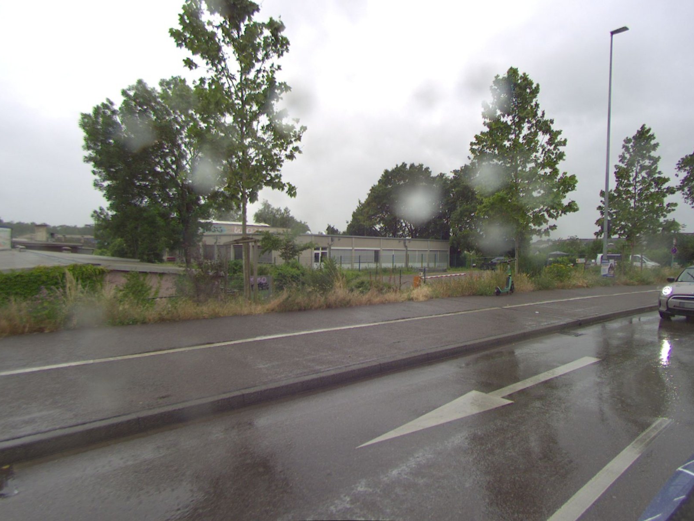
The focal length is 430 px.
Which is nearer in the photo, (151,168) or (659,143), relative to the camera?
(659,143)

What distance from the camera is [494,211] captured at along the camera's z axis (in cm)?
1699

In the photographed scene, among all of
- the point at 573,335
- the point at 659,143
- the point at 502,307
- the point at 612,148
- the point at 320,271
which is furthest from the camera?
the point at 659,143

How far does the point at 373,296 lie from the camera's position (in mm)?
11388

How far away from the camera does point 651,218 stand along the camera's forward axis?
24.3 metres

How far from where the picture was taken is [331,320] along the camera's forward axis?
847 cm

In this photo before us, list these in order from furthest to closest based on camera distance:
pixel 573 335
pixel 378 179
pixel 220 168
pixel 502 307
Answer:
pixel 378 179, pixel 502 307, pixel 220 168, pixel 573 335

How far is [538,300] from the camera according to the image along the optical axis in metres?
13.4

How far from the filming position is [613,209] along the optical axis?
84.9 feet

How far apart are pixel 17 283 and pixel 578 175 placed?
21.8 metres

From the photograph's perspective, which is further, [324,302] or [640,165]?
[640,165]

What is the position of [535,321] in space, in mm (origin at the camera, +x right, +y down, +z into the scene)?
(4103, 1284, 9428)

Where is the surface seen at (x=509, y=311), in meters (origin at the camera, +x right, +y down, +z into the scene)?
(3.98, 1.22, 10.60)

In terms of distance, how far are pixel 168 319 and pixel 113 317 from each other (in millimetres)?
913

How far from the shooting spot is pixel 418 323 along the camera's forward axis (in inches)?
335

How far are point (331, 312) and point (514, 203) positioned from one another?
11018mm

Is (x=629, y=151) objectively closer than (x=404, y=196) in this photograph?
Yes

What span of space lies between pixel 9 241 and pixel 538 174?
51.4 meters

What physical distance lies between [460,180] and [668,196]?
4008cm

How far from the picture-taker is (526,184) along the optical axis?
1645 centimetres

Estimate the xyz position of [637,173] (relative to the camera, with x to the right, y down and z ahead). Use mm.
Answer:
(16953, -4919, 25119)

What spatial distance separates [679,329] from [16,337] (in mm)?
12481

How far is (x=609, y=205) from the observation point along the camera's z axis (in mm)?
21281
